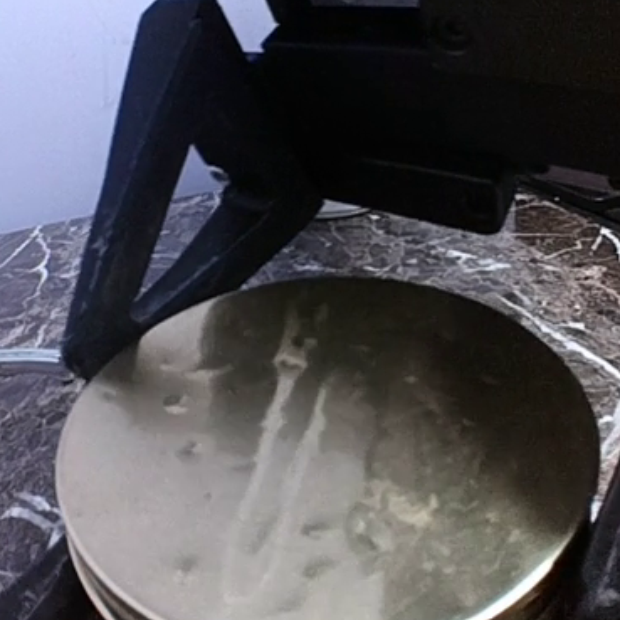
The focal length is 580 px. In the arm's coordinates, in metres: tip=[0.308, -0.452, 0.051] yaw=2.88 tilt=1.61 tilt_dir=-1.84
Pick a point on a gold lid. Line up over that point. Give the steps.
Gold lid: at (318, 461)
Spot straight below the gripper: (331, 550)
Error right in the image ≈ 0.000 m
Error up in the image ≈ -0.008 m (measured parallel to the ground, though from here the point appears above the landing spot)
Image right, in the arm's axes = (cos(yaw), sin(yaw)) = (cos(2.88), sin(2.88)) = (-0.966, 0.259)
Image up, in the arm's axes = (-sin(yaw), cos(yaw)) = (-0.259, -0.966)
Move = error right × image right + error up × image up = 0.000 × (-0.966, 0.259) + (-0.008) × (-0.259, -0.966) = (0.002, 0.008) m
Target = tip + move = (0.308, -0.452) + (0.002, 0.008) = (0.310, -0.444) m
Length of the move = √(0.002² + 0.008²) = 0.008 m
Lined up before the move (within 0.02 m)? 0.008 < 0.02, so yes
